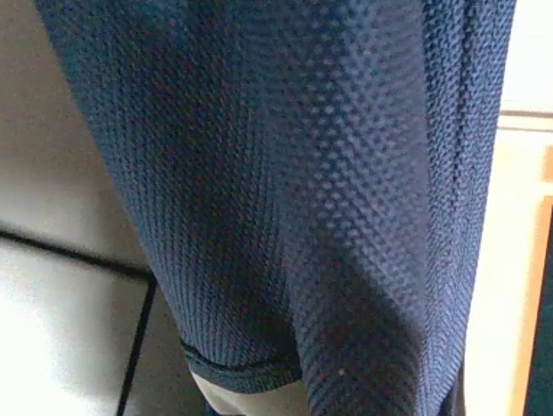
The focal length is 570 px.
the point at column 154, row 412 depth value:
18.5 centimetres
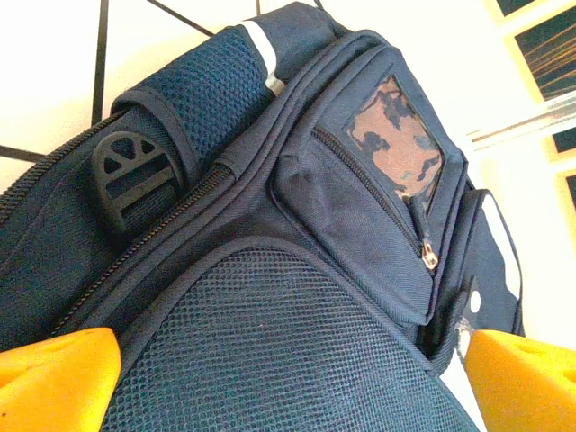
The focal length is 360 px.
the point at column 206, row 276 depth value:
11.0 centimetres
